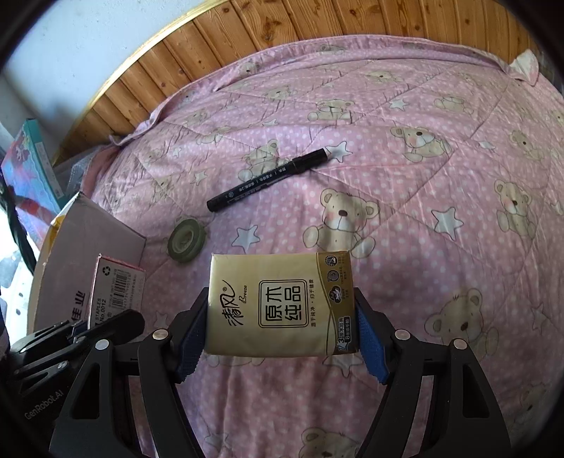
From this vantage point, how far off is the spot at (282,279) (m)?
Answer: The depth is 0.100 meters.
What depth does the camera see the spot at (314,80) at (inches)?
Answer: Depth: 11.9 inches.
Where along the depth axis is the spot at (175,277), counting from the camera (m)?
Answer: Somewhere near 0.207 meters.
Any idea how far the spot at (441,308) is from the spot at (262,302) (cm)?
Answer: About 11.9 centimeters apart.
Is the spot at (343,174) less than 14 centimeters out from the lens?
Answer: No.
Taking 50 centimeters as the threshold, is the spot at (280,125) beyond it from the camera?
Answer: No.
